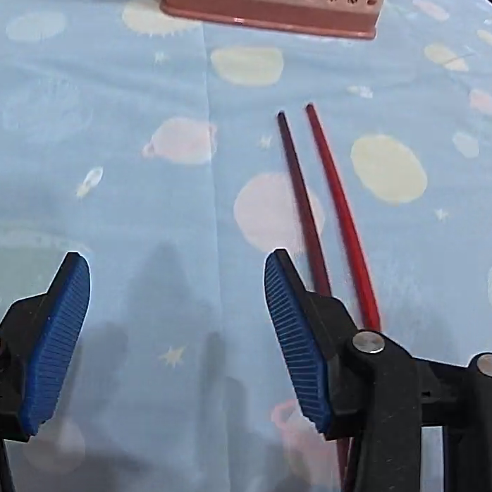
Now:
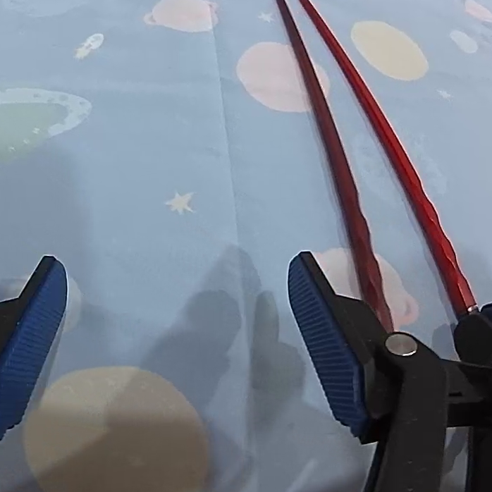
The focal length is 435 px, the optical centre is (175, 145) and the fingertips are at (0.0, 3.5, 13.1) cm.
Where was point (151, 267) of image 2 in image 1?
[145, 415]
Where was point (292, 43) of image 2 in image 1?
[290, 172]
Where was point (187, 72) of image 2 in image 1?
[183, 214]
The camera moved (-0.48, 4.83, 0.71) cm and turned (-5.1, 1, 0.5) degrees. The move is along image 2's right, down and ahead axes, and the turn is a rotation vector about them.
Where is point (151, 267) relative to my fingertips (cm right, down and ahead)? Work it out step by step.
Same point in image 1: (145, 415)
Lens distortion: too large to triangulate
Depth by eye ≈ 14.1 cm
Right of the camera = (x - centre x) × depth / focal length = (151 - 175) × 14.1 / 435 = -0.8 cm
Down from the camera = (y - centre y) × depth / focal length = (267 - 145) × 14.1 / 435 = 4.0 cm
Offset = (right, down, depth) - fingertips = (-0.8, 4.0, 14.1) - (0.0, 3.5, 13.1) = (-0.8, 0.5, 1.0) cm
If I closed now, would that point be between the fingertips? maybe
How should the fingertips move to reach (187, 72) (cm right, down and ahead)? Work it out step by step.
Same point in image 1: (183, 214)
Lens distortion: small
Corrected for the turn = (183, 214) rotated by (5.1, -1, -0.5) degrees = (176, 175)
Parallax in y = 175 - 72 = 103 px
Pixels from centre = 175 - 145 = 30 px
Depth = (focal length × move down - pixels from centre × move ahead) / parallax = (435 × 4.83 - 30 × 0.71) / 103 = (2101.05 - 21.3) / 103 = 2079.75 / 103 = 20.2 cm
Right of the camera = (x - centre x) × depth / focal length = (187 - 175) × 20.2 / 435 = 0.6 cm
Down from the camera = (y - centre y) × depth / focal length = (72 - 145) × 20.2 / 435 = -3.4 cm
Offset = (right, down, depth) - fingertips = (0.6, -3.4, 20.2) - (0.0, 3.5, 13.1) = (0.6, -6.9, 7.1) cm
If I closed now, would that point be between the fingertips? no
